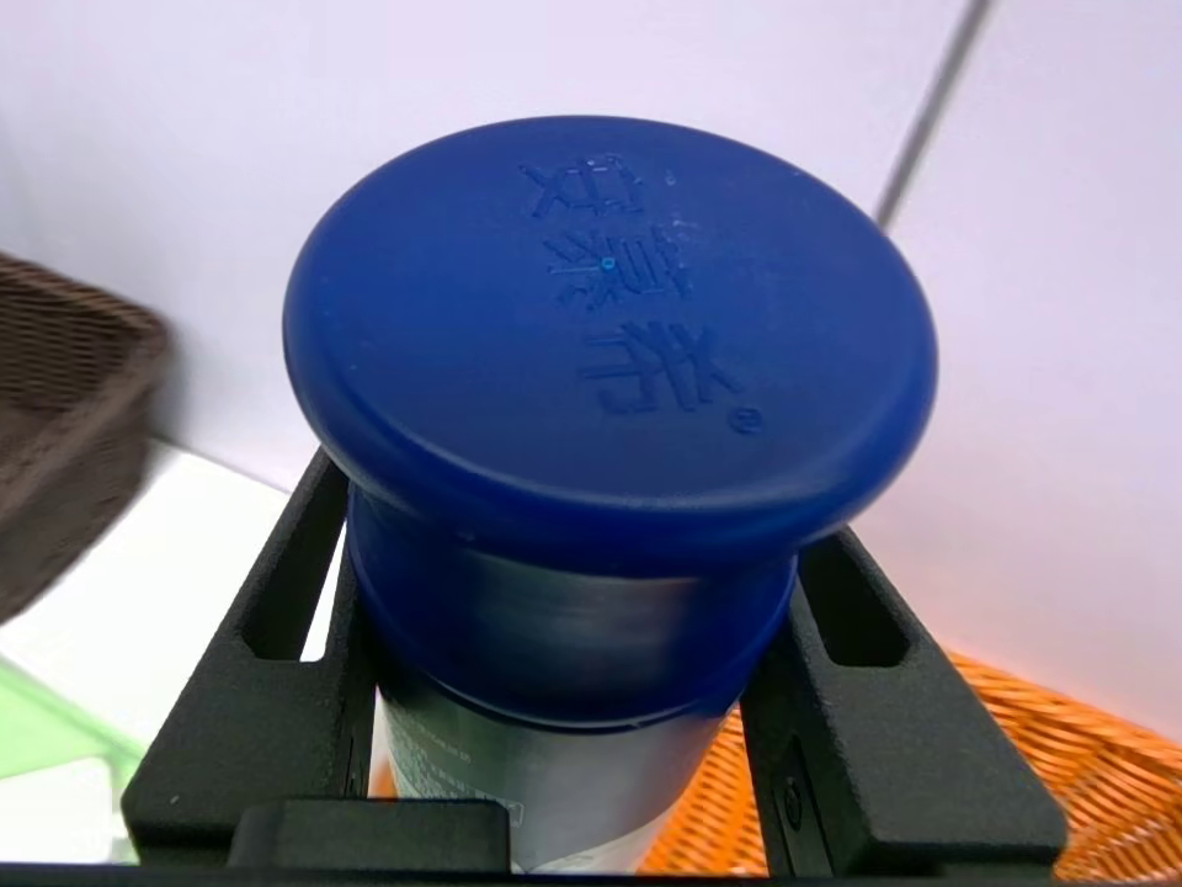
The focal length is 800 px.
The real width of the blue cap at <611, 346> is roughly 5.1 cm.
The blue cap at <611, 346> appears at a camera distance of 6.2 cm.
